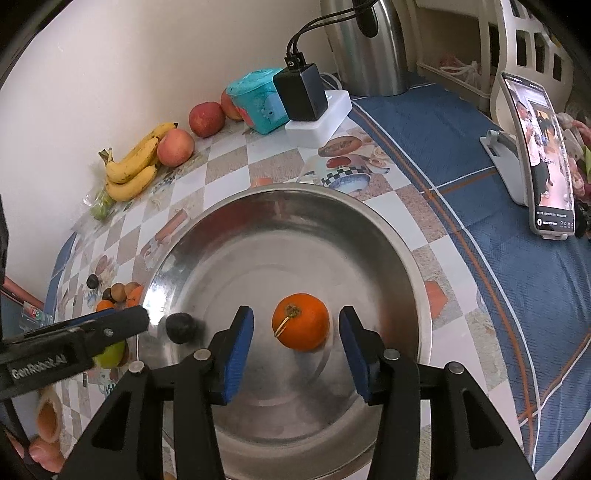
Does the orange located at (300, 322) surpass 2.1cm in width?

Yes.

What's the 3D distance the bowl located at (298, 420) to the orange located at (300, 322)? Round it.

About 7cm.

